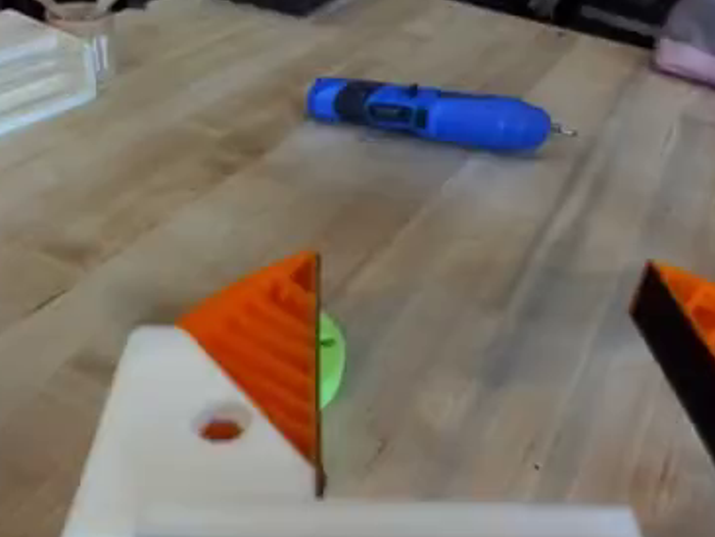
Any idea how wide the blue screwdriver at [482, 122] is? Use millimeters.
42 millimeters
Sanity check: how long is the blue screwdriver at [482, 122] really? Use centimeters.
24.6 centimeters
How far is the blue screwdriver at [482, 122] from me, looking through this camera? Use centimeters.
60.4 centimeters
